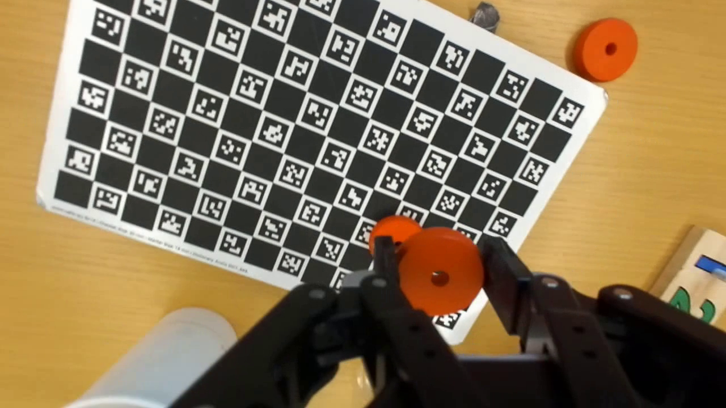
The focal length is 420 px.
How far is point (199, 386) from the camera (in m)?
0.085
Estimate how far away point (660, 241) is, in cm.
30.5
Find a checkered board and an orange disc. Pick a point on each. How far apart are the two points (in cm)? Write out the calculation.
Checkered board: pixel (268, 122), depth ≈ 24.6 cm
Orange disc: pixel (606, 46), depth ≈ 25.4 cm
Offset in the image plane ≈ 21.0 cm
Depth offset = 25.4 − 24.6 = 0.8 cm
Straight-line distance = √(offset in the image plane² + depth offset²) = √(21.0² + 0.8²) = 21.0 cm
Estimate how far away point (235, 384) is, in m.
0.085
